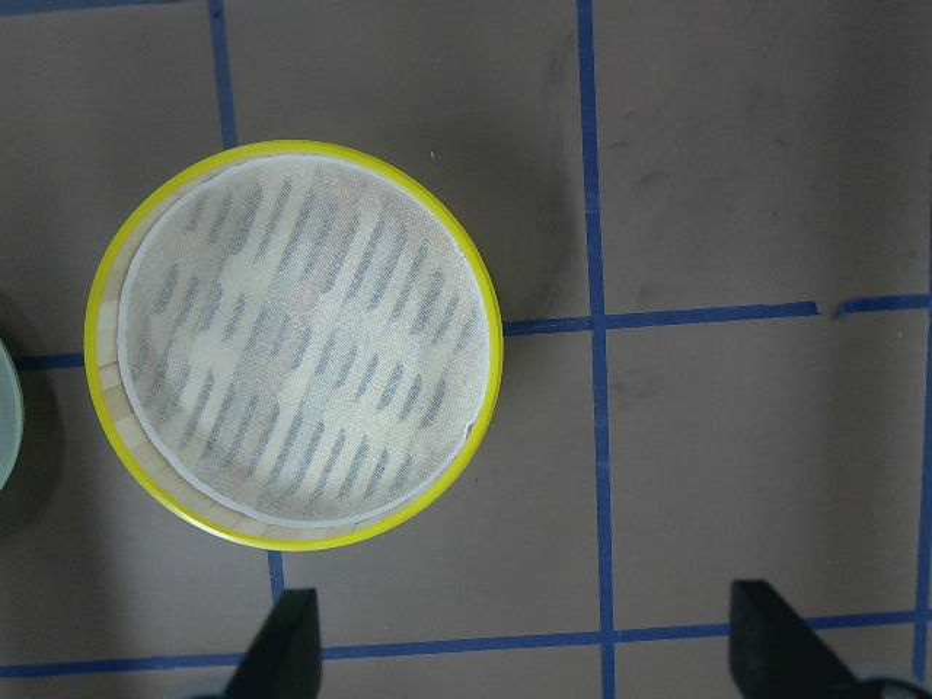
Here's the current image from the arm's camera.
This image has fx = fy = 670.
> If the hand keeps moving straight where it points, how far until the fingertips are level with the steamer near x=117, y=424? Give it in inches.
about 8.7 inches
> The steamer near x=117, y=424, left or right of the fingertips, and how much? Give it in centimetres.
left: 21.2 centimetres
